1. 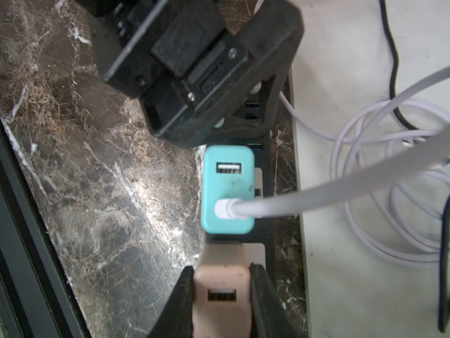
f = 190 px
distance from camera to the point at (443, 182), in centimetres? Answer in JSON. {"result_cm": 15.1}
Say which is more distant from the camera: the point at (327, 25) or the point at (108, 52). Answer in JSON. {"result": "point at (327, 25)"}
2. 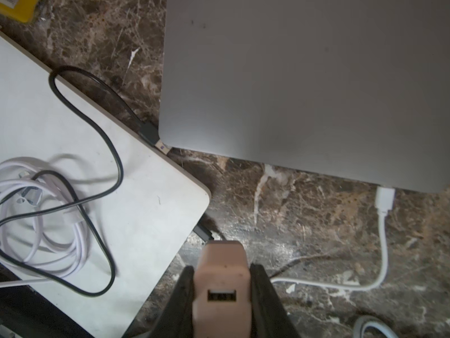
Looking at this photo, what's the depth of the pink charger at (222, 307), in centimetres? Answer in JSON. {"result_cm": 8.3}
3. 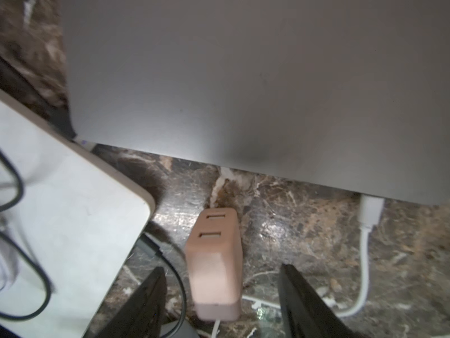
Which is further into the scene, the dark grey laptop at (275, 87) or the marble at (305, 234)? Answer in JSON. {"result": "marble"}
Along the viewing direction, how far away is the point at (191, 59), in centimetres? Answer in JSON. {"result_cm": 9.4}
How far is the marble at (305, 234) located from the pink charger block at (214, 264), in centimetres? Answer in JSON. {"result_cm": 6.9}
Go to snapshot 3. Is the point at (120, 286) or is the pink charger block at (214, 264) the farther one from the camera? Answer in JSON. {"result": "point at (120, 286)"}
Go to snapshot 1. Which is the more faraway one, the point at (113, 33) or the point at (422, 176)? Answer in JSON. {"result": "point at (422, 176)"}
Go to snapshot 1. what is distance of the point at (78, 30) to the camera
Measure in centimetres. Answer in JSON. {"result_cm": 19.9}
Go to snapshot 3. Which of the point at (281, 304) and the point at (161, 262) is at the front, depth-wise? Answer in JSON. {"result": "point at (281, 304)"}
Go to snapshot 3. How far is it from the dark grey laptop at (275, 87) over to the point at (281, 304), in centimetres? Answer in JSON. {"result_cm": 10.0}
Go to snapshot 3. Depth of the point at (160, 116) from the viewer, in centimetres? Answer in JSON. {"result_cm": 10.4}
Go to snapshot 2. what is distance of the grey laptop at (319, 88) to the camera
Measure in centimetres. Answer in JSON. {"result_cm": 13.0}
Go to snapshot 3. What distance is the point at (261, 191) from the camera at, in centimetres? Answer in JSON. {"result_cm": 12.4}
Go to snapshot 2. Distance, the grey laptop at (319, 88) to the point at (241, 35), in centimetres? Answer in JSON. {"result_cm": 6.4}
